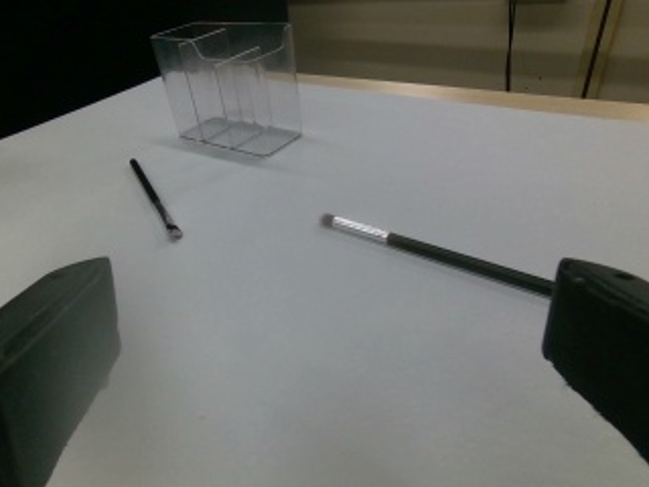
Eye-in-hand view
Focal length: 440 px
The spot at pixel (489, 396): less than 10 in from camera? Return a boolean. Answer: True
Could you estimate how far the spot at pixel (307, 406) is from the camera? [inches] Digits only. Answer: 7.5
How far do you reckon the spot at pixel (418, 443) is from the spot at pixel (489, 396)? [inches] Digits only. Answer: 1.5
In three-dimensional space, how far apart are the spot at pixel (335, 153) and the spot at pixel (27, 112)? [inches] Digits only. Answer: 26.0
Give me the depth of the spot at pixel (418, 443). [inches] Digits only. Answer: 6.9
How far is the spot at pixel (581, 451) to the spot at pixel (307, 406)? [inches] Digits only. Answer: 4.1
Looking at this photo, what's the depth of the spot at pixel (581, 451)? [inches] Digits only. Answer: 6.6
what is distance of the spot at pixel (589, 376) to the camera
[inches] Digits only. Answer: 3.0
